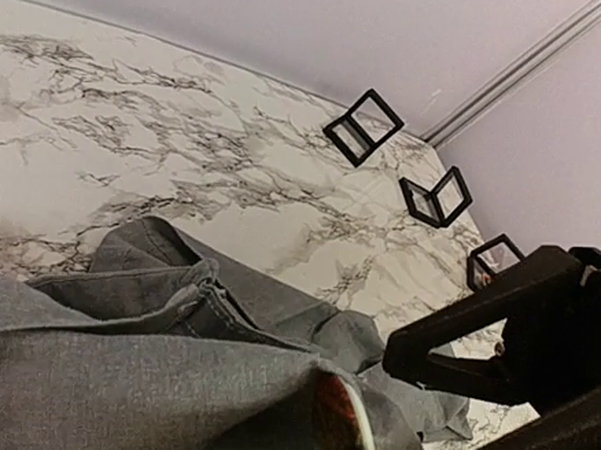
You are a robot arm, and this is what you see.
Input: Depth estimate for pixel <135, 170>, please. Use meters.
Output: Roughly 0.368 m from the viewpoint.
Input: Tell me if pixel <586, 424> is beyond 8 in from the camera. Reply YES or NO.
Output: NO.
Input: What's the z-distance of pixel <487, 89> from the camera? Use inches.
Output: It's roughly 32.4 in from the lens.
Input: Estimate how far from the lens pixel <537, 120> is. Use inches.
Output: Around 30.5 in.
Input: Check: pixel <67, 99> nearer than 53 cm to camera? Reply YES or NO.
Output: YES.
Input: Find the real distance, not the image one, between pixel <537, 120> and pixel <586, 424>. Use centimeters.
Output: Around 82.0 cm.
